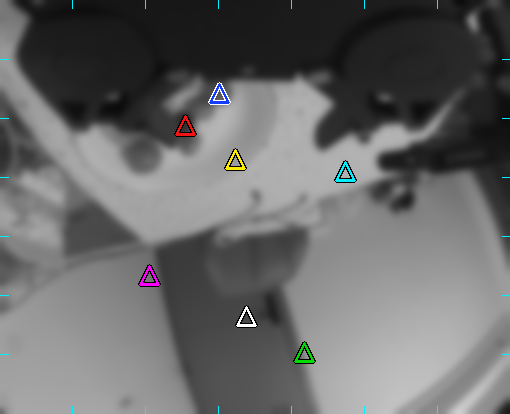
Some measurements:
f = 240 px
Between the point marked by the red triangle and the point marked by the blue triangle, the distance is 5.1 cm.
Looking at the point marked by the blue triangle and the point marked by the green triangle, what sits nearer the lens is the point marked by the blue triangle.
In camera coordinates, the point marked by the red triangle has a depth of 23.0 cm.
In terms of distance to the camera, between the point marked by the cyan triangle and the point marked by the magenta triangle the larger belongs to the point marked by the magenta triangle.
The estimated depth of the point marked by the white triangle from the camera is 157.6 cm.
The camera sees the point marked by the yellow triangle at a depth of 29.6 cm.
